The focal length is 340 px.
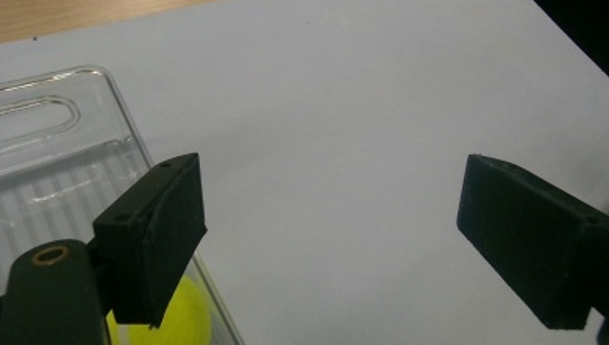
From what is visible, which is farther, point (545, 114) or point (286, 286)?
point (545, 114)

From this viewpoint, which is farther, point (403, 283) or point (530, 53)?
point (530, 53)

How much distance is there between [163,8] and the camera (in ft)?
1.013

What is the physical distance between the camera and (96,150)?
231mm

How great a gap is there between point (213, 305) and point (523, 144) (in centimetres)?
34.4

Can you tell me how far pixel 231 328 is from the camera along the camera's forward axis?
0.212 meters

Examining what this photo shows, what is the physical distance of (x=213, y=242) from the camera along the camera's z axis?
0.231m

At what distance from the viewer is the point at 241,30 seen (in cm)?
31.2

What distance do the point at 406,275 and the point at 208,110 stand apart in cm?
20.2

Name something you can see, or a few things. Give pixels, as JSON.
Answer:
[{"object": "ball", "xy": [170, 325]}]

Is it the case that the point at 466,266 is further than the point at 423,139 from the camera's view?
No

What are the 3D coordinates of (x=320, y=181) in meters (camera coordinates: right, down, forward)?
(0.013, 0.007, 0.273)

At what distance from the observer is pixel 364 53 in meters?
0.346

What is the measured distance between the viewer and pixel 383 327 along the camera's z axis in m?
0.240

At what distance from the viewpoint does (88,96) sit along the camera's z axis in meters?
0.195

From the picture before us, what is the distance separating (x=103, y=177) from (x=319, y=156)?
0.523ft

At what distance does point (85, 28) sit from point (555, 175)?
1.522ft

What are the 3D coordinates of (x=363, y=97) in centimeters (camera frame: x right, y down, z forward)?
(5.5, -7.1, 32.2)
